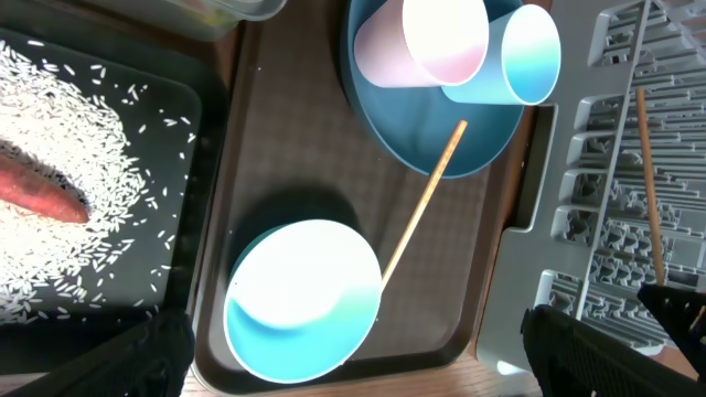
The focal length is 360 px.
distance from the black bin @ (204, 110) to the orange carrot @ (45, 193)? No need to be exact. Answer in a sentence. The direct distance between the black bin @ (204, 110) and the orange carrot @ (45, 193) works out to 10 cm.
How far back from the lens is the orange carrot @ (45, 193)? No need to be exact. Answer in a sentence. The orange carrot @ (45, 193) sits 19 cm from the camera.
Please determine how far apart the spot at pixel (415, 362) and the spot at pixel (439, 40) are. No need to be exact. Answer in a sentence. The actual distance between the spot at pixel (415, 362) and the spot at pixel (439, 40) is close to 31 cm.
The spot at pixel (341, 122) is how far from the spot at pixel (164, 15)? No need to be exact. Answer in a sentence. The 3D distance between the spot at pixel (164, 15) and the spot at pixel (341, 122) comes to 14 cm.
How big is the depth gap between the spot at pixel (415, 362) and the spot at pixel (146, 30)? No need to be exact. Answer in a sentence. Relative to the camera, the spot at pixel (415, 362) is deeper than the spot at pixel (146, 30) by 15 cm.
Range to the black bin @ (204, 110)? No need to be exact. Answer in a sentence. The black bin @ (204, 110) appears at a camera distance of 24 cm.
